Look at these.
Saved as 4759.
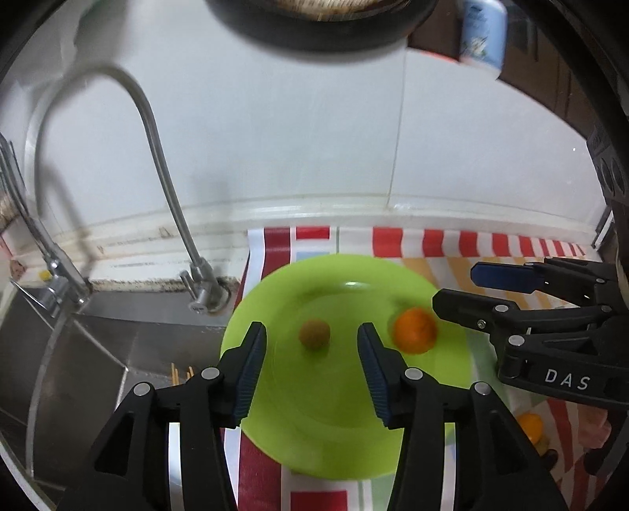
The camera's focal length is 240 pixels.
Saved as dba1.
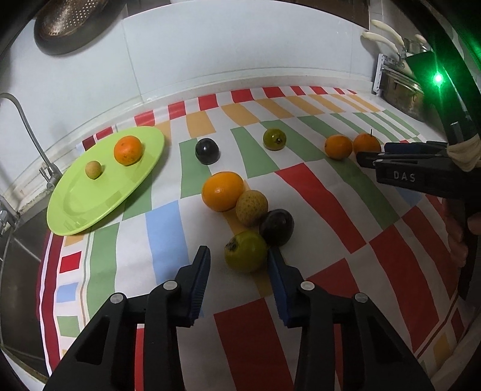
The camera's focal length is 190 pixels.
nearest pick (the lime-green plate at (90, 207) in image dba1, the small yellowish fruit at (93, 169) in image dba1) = the lime-green plate
